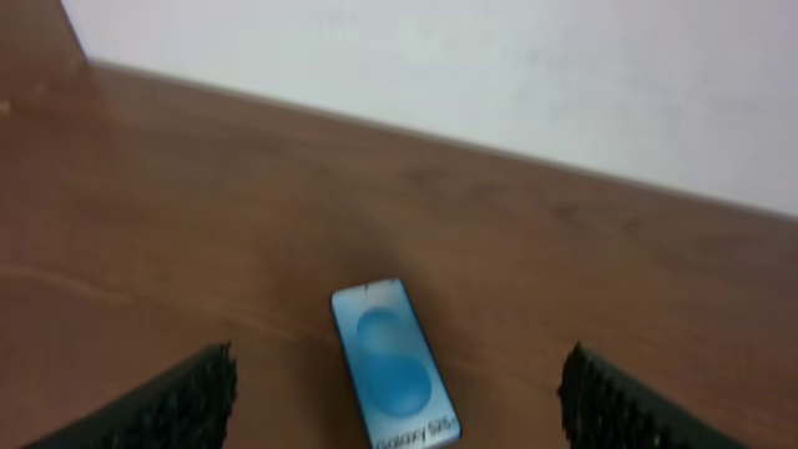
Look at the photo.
Prompt: how much further does the gripper need to advance to be level with the phone at (393, 367)
A) 53.7cm
B) 19.2cm
C) 32.1cm
Response: B) 19.2cm

Prompt: State the lateral offset of the phone at (393, 367) with respect to the gripper tips. Answer in centimeters.
Response: left: 0.7cm

